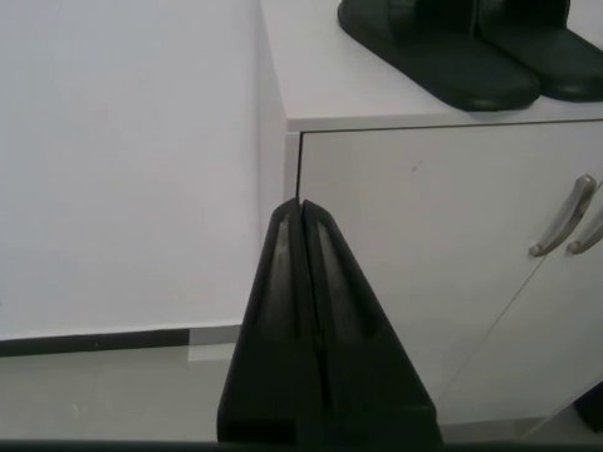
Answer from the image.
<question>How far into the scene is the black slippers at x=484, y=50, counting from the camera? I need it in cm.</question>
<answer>28.8</answer>
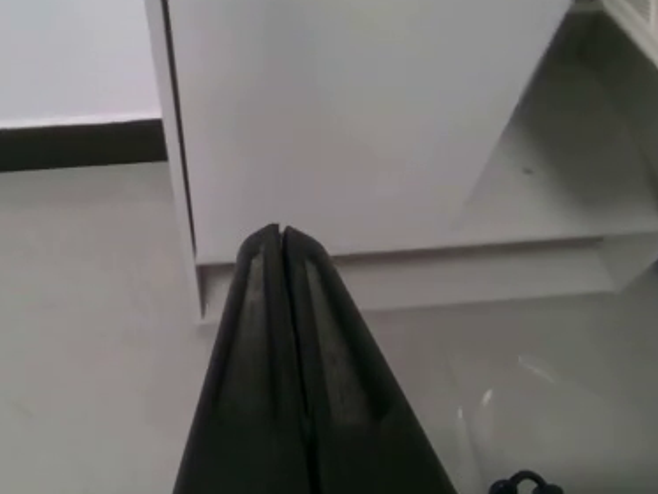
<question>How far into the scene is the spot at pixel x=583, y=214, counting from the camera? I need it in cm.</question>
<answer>56.2</answer>
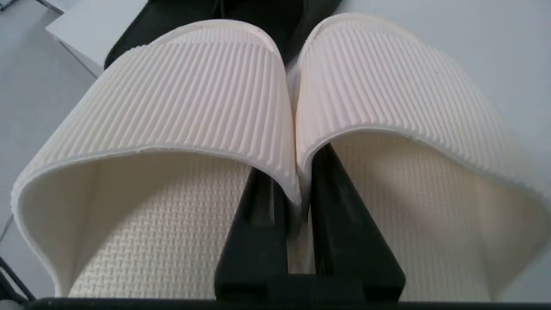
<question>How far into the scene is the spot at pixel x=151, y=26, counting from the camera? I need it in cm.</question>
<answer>31.9</answer>
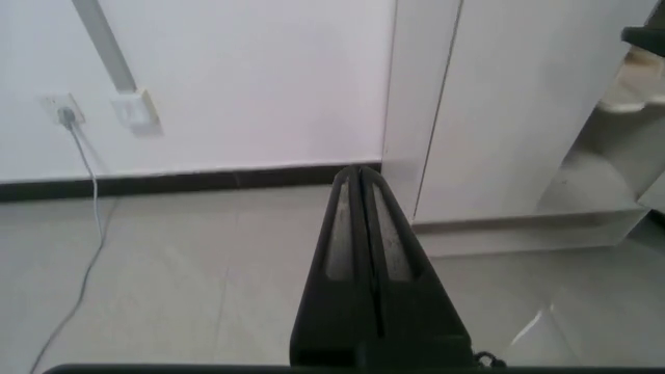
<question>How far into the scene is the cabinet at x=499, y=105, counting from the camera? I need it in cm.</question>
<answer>46.2</answer>
